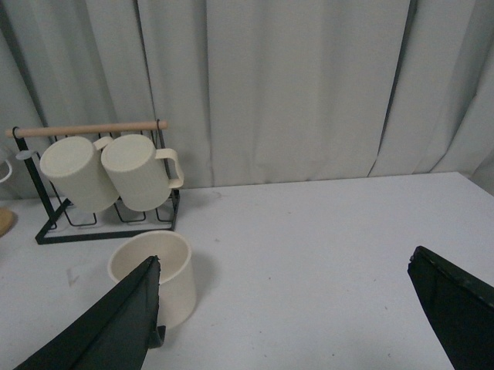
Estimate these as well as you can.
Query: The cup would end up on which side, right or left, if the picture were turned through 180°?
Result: Right.
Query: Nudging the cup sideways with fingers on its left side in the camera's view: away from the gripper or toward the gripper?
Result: Toward the gripper.
